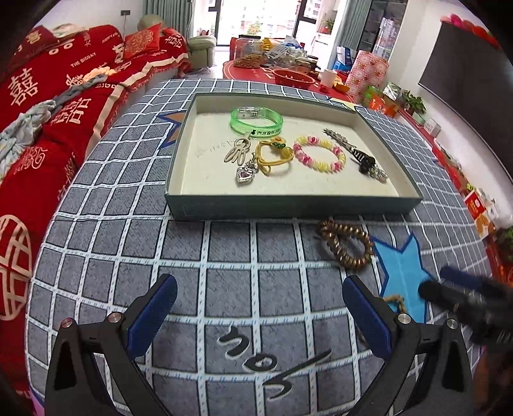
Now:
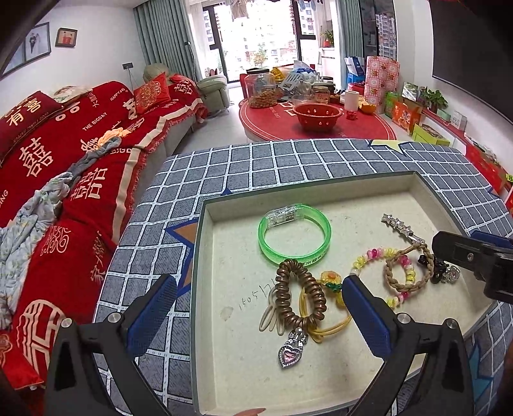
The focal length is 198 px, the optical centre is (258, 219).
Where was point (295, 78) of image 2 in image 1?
[282, 49]
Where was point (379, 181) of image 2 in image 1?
[326, 111]
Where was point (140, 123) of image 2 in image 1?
[126, 65]
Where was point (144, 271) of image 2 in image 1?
[135, 137]
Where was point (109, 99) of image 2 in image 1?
[101, 41]
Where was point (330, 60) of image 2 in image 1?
[322, 46]
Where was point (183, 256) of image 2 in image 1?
[170, 128]
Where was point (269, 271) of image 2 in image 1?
[234, 135]
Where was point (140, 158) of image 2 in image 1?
[122, 95]
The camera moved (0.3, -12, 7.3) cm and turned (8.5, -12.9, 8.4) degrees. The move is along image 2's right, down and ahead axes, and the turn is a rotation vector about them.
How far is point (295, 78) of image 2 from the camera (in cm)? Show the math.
Same point in image 1: (282, 49)
Lens distortion: too large to triangulate
Estimated depth ≈ 91.3 cm
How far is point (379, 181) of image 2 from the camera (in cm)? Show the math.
Same point in image 1: (326, 111)
Lens distortion: too large to triangulate
Estimated depth ≈ 21.8 cm
